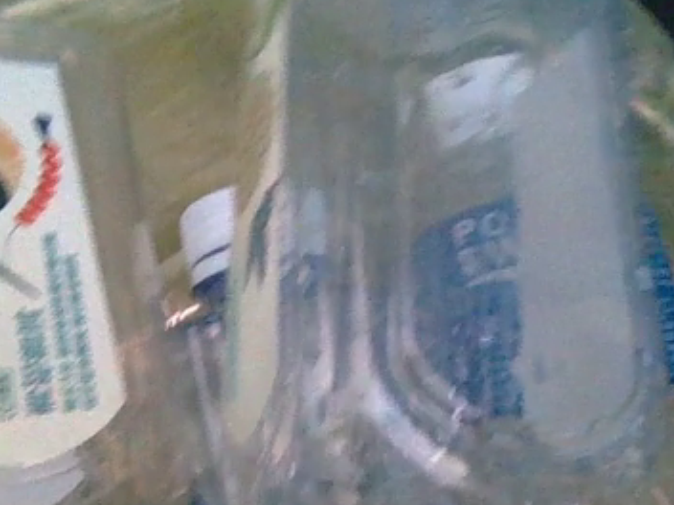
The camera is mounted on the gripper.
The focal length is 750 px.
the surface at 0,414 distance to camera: 122 mm
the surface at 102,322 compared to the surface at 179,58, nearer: The surface at 102,322
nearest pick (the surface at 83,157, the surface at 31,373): The surface at 31,373
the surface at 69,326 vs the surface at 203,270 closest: The surface at 69,326
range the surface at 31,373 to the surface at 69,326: 11 mm
